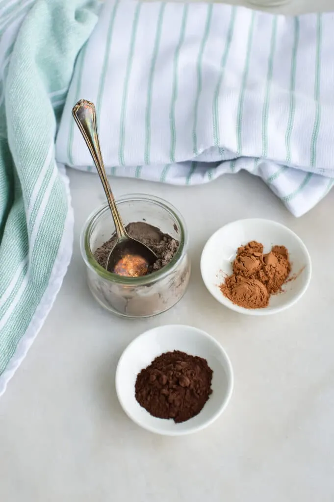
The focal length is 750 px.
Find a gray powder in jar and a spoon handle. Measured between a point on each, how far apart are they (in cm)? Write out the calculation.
Gray powder in jar: at (148, 239), depth ≈ 52.5 cm
Spoon handle: at (94, 147), depth ≈ 48.6 cm
Gap in the image plane ≈ 6.8 cm
Depth gap = 52.5 - 48.6 = 3.9 cm
Straight-line distance = √(gap in the image plane² + depth gap²) = √(6.8² + 3.9²) = 7.8 cm
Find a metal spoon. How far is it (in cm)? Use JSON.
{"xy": [124, 244], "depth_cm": 50.7}
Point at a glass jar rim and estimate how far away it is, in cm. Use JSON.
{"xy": [133, 279], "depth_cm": 47.9}
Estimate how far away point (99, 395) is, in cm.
49.8
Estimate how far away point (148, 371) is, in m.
0.488
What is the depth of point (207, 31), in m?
0.611
